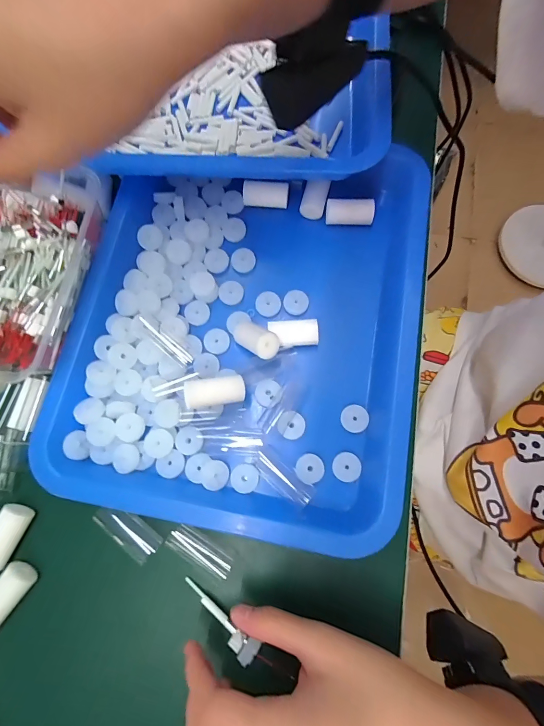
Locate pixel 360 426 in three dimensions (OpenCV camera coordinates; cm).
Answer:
(6.8, 4.8, 25.3)

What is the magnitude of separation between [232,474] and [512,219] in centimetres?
128.5

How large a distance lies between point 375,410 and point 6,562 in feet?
0.966

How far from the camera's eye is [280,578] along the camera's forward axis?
245mm

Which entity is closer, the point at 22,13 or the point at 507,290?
the point at 22,13

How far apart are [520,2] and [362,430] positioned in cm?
27.1

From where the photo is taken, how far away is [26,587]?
0.759ft

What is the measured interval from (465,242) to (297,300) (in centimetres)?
116.2

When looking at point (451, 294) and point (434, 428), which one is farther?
point (451, 294)

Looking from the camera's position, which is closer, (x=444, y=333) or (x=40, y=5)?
(x=40, y=5)

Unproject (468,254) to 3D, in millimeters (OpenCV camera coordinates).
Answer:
(692, -382, 1163)

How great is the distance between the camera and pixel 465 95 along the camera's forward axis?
40.4 centimetres

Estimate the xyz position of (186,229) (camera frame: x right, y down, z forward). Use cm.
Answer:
(-7.5, -11.8, 29.2)

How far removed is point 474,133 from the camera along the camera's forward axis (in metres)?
1.133

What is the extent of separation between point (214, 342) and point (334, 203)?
0.163 meters

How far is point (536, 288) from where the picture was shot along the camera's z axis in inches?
42.89

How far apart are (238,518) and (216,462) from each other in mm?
44

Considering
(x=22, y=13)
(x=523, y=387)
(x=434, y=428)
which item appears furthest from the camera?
(x=434, y=428)

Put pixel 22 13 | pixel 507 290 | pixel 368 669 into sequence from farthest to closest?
pixel 507 290
pixel 368 669
pixel 22 13

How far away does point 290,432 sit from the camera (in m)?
0.254

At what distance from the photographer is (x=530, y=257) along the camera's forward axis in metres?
1.060

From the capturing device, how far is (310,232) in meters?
0.303

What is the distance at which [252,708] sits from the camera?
16.7cm
